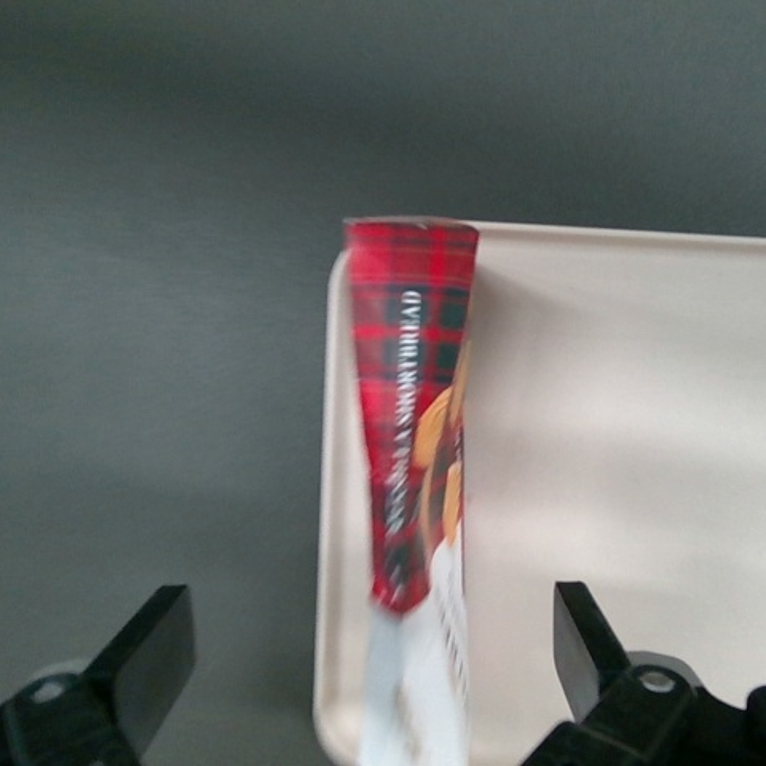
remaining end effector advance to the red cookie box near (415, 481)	2.9 centimeters
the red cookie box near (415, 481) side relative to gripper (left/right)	right
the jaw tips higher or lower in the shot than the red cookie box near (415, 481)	lower
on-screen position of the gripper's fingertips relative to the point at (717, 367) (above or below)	below
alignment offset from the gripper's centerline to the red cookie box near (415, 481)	1.3 centimeters to the right, 2.1 centimeters up
